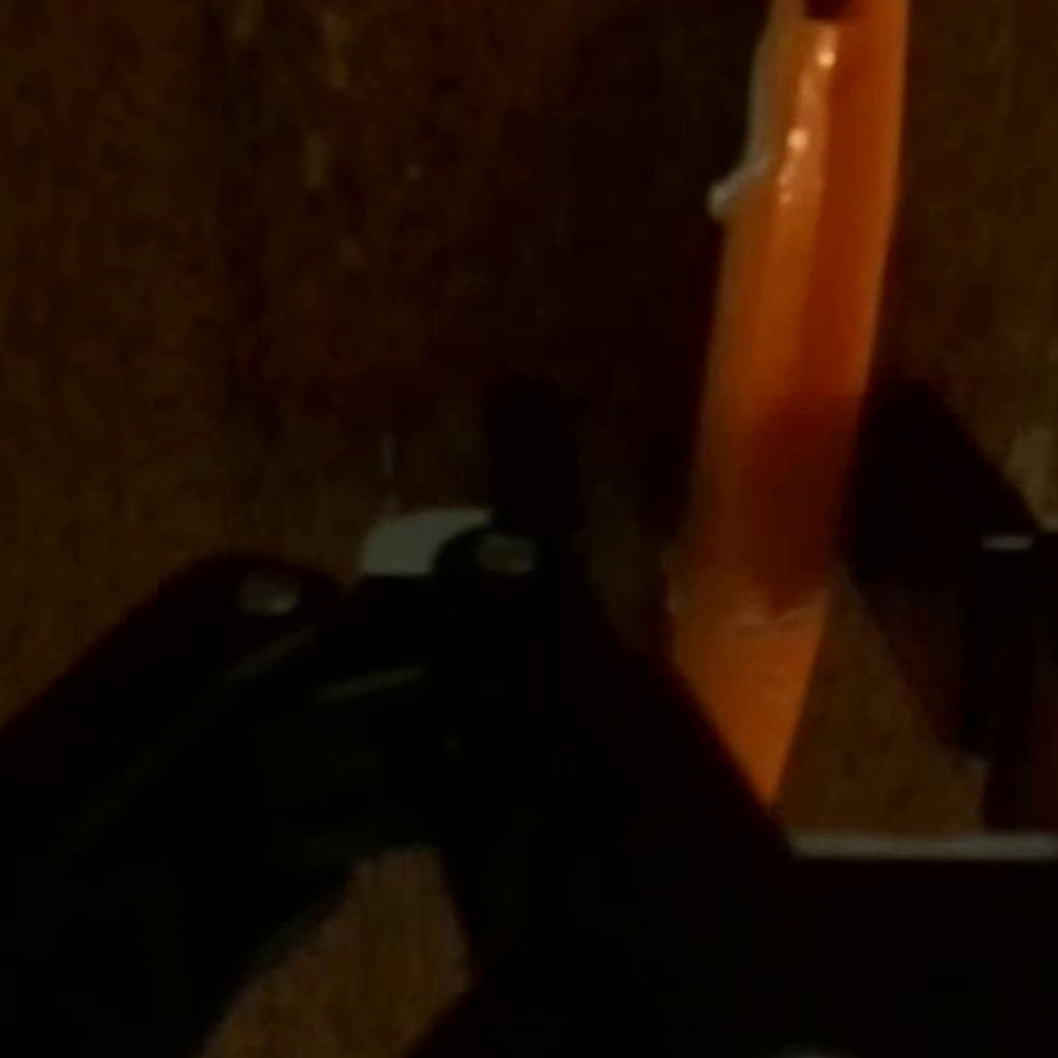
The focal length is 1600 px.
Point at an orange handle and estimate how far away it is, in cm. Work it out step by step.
Pixel: (811, 268)
Opposite edges: (715, 314), (875, 341)
Apparent size = √((875 − 715)² + (341 − 314)²) = 162 px
True size ≈ 1.6 cm
Depth = focal length × true size / apparent size = 1600 × 1.6 / 162 = 15.8 cm
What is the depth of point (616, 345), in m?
0.170
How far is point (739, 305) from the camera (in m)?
0.158
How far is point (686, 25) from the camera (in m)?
0.162
